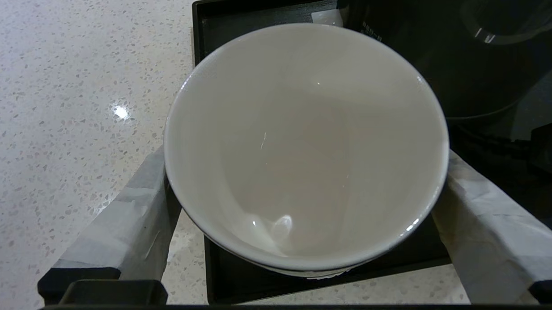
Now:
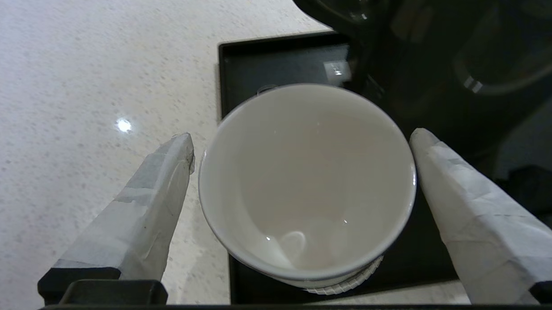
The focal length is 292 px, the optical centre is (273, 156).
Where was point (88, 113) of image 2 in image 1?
[50, 87]
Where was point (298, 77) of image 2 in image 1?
hidden
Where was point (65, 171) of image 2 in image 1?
[24, 152]
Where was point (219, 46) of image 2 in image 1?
[194, 4]
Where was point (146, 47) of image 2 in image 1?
[114, 11]
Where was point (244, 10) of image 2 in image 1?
out of view
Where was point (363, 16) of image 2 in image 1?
out of view
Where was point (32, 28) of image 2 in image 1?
out of view
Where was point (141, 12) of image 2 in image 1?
out of view
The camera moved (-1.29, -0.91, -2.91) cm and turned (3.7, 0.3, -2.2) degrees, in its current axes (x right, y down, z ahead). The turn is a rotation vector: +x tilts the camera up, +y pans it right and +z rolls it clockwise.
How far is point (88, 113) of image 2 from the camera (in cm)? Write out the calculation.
Match in image 1: (50, 87)
Lens distortion: small
Corrected for the turn = (50, 87) rotated by (-3.7, -0.3, 2.2) degrees = (53, 98)
Shift in x = 53 - 88 = -35 px
Pixels from centre = 53 - 273 = -220 px
Depth = (focal length × move right - pixels from centre × move ahead) / shift = (292 × (-1.29) - (-220) × (-2.91)) / (-35) = (-376.68 - 640.2) / (-35) = -1016.88 / (-35) = 29.1 cm
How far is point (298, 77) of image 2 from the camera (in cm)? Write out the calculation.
Match in image 1: hidden, so can't triangulate
Depth by eye ≈ 28.7 cm
